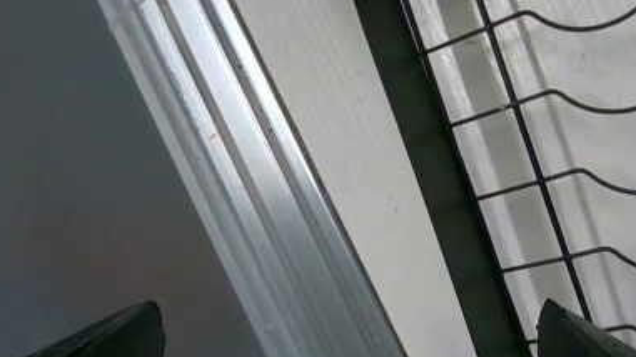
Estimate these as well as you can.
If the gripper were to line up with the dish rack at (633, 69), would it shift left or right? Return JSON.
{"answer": "right"}
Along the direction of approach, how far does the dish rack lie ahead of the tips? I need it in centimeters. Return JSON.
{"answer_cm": 14.8}
